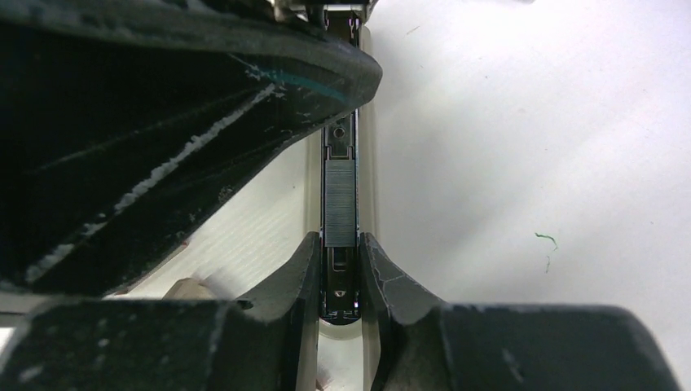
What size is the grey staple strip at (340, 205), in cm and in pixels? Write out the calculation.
Physical span ≈ 3.3 cm
Edge pixels: (340, 160), (340, 247)
Apparent span = 247 - 160 = 87 px
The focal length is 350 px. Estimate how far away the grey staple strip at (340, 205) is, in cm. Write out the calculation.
Distance = focal length * physical span / apparent span = 350 * 3.3 / 87 = 13.3 cm
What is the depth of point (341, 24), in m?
0.14
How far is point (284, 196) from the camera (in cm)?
17.4
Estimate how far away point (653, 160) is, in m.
0.16
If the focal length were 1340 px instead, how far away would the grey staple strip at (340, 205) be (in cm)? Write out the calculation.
Distance = focal length * physical span / apparent span = 1340 * 3.3 / 87 = 50.8 cm
